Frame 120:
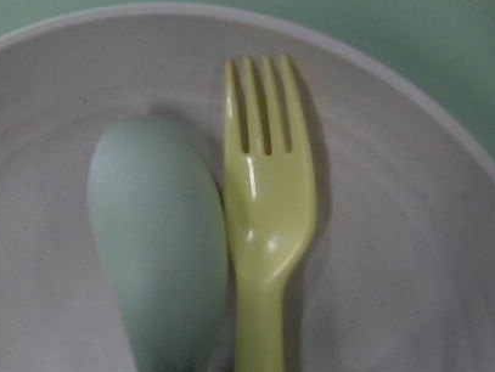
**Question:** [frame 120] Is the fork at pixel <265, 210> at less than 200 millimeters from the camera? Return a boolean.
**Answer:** true

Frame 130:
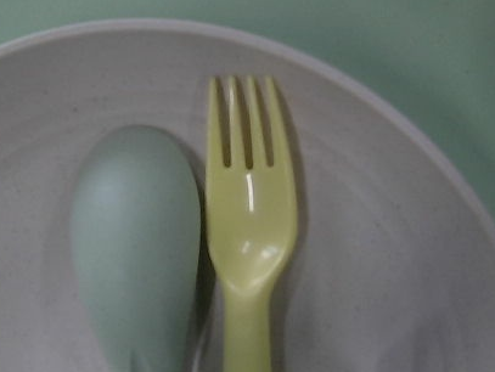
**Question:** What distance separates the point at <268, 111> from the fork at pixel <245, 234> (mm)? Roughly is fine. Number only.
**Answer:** 33

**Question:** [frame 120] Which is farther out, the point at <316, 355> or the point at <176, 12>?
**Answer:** point at <316, 355>

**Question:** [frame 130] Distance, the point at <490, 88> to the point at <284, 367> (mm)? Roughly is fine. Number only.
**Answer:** 97

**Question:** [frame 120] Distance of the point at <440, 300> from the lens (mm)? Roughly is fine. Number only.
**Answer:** 145

